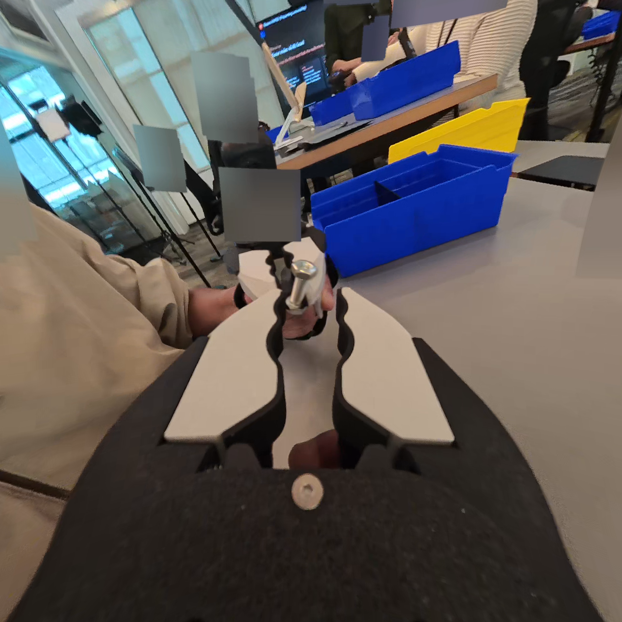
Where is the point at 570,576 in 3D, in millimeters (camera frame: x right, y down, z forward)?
(42, 43, 43)

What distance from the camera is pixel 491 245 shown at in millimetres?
393

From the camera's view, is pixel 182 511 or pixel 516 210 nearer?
pixel 182 511

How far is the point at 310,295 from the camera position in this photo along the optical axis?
6.67 inches

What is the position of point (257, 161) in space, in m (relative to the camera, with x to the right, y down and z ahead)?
(-0.047, -0.132, 0.230)

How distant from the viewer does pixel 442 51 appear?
75.0 centimetres

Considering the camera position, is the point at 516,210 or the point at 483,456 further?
the point at 516,210

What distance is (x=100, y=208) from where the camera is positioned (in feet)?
12.75

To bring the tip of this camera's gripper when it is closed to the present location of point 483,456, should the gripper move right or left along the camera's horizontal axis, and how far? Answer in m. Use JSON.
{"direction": "right", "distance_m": 0.039}

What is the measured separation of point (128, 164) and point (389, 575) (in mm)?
2301

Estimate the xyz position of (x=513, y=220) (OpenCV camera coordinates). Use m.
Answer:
(0.329, -0.146, 0.422)

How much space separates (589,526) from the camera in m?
0.15

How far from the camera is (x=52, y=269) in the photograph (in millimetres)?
290

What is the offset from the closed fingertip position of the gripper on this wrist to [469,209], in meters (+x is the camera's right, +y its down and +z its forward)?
(0.243, -0.146, 0.254)

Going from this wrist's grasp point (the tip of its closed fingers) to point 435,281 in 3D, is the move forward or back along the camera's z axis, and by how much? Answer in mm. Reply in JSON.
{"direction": "forward", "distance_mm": 226}

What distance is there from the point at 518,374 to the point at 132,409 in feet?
0.95

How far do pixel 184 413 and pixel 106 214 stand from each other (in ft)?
16.87

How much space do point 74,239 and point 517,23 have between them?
54.74 inches

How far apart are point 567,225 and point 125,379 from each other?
0.61m

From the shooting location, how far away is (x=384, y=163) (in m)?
0.82

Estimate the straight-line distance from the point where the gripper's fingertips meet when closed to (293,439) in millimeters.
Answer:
178

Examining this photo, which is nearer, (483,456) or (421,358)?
(483,456)

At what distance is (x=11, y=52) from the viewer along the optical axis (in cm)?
260.1

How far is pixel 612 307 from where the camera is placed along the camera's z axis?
25.6 cm

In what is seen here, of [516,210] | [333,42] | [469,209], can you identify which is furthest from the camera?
[333,42]

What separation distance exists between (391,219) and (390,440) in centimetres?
38.3

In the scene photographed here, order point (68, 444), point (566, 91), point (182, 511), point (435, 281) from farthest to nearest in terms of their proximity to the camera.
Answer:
point (566, 91), point (435, 281), point (68, 444), point (182, 511)
